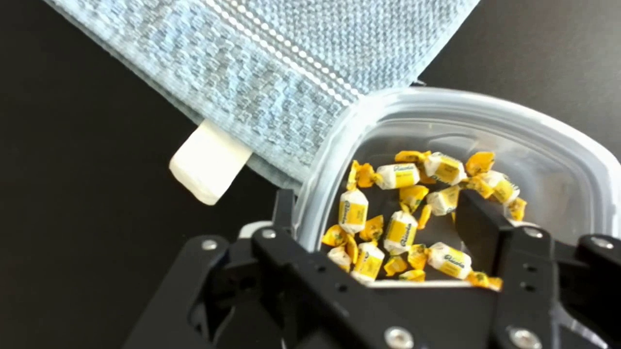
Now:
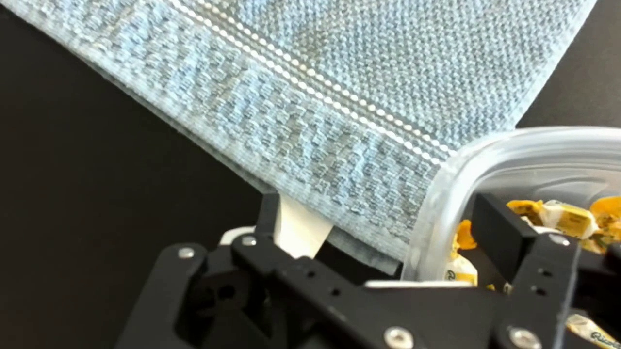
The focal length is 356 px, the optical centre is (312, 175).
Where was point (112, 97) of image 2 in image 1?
[42, 13]
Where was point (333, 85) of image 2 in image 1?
[261, 24]
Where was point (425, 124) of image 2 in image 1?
[340, 68]
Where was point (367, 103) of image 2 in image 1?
[291, 44]
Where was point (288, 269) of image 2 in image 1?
on the gripper
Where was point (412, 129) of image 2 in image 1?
[329, 72]
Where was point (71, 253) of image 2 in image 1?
[8, 162]
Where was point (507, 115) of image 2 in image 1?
[411, 67]
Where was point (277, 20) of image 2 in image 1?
out of view
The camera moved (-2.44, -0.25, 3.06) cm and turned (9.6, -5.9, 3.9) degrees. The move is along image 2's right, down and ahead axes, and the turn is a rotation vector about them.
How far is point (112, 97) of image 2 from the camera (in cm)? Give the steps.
Same point in image 1: (42, 13)
Lens distortion: small
Corrected for the turn = (42, 13) rotated by (-9.6, 5.9, -3.9) degrees = (101, 104)
Disparity in x = 101 - 112 = -11 px
Pixels from centre = 101 - 312 = -211 px
Depth = (focal length · move right - pixels from centre · move ahead) / disparity = (356 · (-2.44) - (-211) · 3.06) / (-11) = (-868.64 - (-645.66)) / (-11) = -222.98 / (-11) = 20.3 cm
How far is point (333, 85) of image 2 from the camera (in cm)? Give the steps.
Same point in image 1: (261, 24)
Lens distortion: small
Corrected for the turn = (261, 24) rotated by (-9.6, 5.9, -3.9) degrees = (292, 94)
Disparity in x = 292 - 333 = -41 px
Pixels from centre = 292 - 312 = -20 px
Depth = (focal length · move right - pixels from centre · move ahead) / disparity = (356 · (-2.44) - (-20) · 3.06) / (-41) = (-868.64 - (-61.2)) / (-41) = -807.44 / (-41) = 19.7 cm
